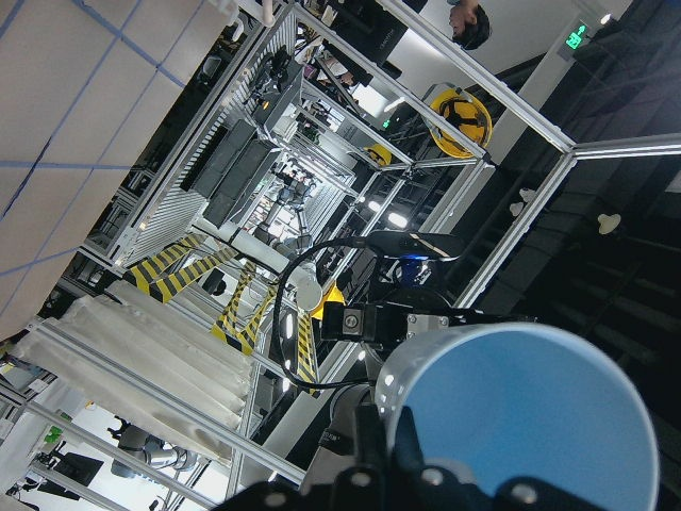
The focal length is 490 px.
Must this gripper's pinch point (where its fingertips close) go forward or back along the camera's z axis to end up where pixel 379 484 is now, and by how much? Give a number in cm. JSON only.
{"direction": "back", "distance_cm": 4.9}

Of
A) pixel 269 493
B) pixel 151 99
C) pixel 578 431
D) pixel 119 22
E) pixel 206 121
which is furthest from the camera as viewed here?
pixel 206 121

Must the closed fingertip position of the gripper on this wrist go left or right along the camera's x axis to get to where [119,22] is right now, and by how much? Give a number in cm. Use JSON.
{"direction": "left", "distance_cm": 34.5}

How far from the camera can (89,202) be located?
112.7 cm

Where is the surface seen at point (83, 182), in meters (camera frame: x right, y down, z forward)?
(-0.532, -0.153, 1.009)

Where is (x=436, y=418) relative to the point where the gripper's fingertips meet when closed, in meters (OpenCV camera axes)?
(0.027, 0.011, 0.050)

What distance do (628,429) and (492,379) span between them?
2.17 inches

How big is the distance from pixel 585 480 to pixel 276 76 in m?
2.253

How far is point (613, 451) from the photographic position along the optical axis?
6.62 inches

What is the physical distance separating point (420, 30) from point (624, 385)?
4.015ft

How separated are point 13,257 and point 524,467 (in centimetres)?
100.5

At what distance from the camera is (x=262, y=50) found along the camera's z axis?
175.1 cm

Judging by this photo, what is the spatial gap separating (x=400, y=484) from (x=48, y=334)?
4.925ft

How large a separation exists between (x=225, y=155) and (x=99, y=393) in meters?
1.196

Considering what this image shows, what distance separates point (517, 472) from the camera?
0.647 feet

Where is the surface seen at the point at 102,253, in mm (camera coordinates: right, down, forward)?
(-867, -13, 1778)

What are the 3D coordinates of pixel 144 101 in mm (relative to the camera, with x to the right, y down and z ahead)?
(-417, -326, 1032)

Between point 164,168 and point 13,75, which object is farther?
point 164,168

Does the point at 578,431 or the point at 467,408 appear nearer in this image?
the point at 578,431

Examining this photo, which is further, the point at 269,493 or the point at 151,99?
the point at 151,99

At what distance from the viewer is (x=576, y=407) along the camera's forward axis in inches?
7.07

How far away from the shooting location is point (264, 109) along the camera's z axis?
236.1 cm

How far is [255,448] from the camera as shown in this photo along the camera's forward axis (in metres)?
1.581

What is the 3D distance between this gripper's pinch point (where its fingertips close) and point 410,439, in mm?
28

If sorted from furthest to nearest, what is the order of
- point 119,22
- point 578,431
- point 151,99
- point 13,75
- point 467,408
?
1. point 151,99
2. point 119,22
3. point 13,75
4. point 467,408
5. point 578,431

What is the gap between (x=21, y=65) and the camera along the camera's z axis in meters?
0.582

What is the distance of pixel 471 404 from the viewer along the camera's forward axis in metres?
0.212
